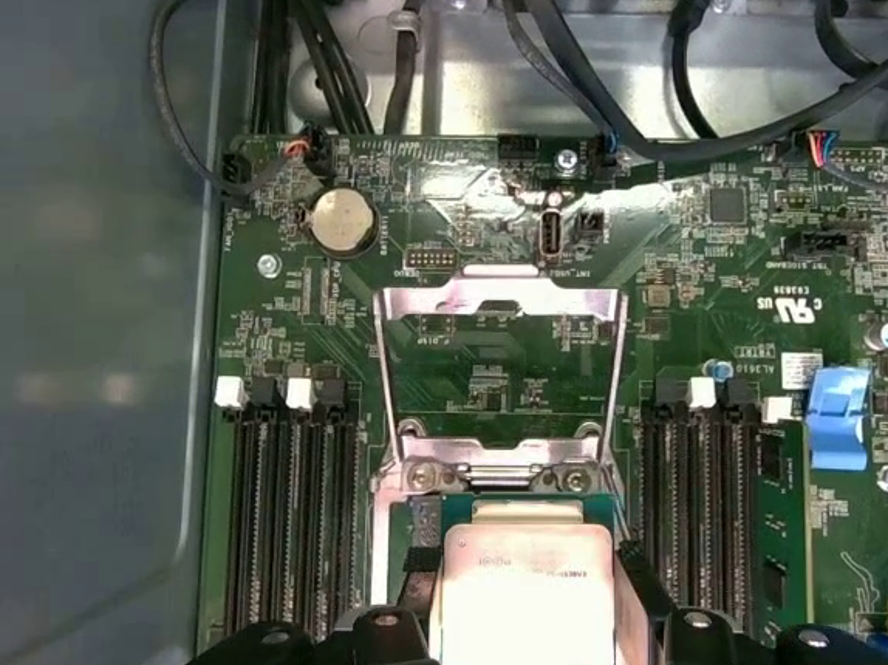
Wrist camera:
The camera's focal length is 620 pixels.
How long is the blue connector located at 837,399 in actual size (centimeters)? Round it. 3
